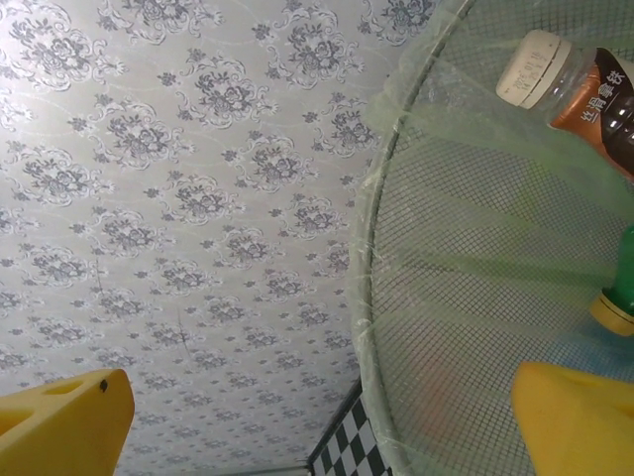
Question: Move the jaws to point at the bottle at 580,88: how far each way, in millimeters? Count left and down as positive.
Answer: (-118, -59)

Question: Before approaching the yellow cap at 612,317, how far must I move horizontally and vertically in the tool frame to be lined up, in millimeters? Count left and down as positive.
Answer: (-200, 88)

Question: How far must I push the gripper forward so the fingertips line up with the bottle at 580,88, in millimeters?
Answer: 116

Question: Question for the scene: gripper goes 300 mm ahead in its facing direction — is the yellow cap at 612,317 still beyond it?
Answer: no

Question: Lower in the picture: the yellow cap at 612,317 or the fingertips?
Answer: the fingertips

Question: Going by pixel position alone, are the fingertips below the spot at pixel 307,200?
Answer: yes

